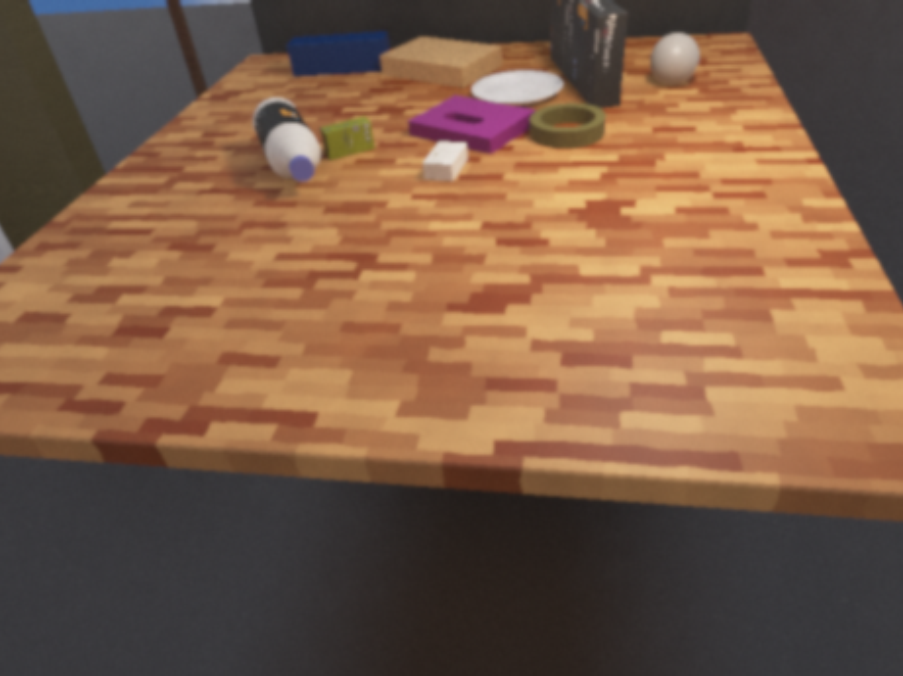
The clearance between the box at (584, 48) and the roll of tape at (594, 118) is 4.2 centimeters.
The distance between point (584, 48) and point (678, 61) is 14.3 centimeters.
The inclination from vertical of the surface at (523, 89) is 88°.
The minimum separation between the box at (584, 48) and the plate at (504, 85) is 1.9 centimeters.
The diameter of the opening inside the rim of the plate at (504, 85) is 13.5 centimeters.
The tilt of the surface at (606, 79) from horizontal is 90°.
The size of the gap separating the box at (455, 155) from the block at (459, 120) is 2.9 centimeters.
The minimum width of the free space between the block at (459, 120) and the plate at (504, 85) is 2.4 centimeters.
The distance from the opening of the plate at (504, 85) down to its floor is 1.0 centimeters.
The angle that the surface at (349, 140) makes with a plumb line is 0°.
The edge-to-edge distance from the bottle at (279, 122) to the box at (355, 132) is 1.4 centimeters.
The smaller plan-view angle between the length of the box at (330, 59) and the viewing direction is 81°.
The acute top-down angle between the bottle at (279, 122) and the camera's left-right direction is 69°.
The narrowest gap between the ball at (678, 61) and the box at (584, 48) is 6.6 centimeters.
